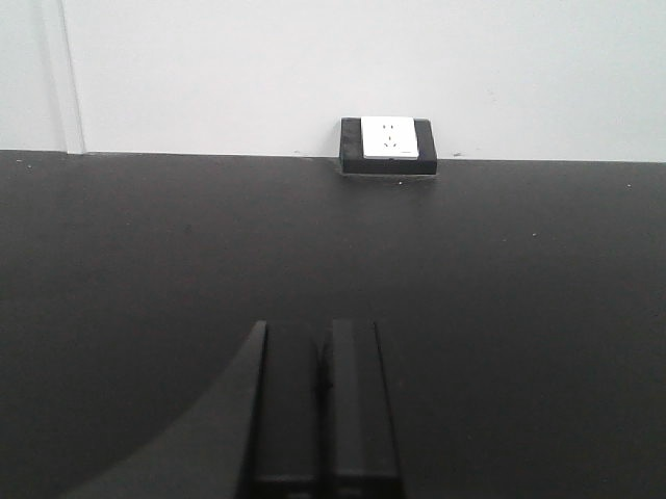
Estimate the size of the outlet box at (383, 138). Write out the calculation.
True size ≈ 8.4 cm
Opposite edges: (362, 138), (415, 138)
Size in the image = 415 − 362 = 53 px
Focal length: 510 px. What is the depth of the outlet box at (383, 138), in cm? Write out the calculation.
Distance from the camera = focal length × true size ÷ size in the image = 510 × 8.4 ÷ 53 = 80.8 cm
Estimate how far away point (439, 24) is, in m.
0.792
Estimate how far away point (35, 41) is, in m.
0.790
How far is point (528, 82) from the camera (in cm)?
82.9
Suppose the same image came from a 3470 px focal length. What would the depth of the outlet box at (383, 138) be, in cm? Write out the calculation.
Distance from the camera = focal length × true size ÷ size in the image = 3470 × 8.4 ÷ 53 = 550.0 cm
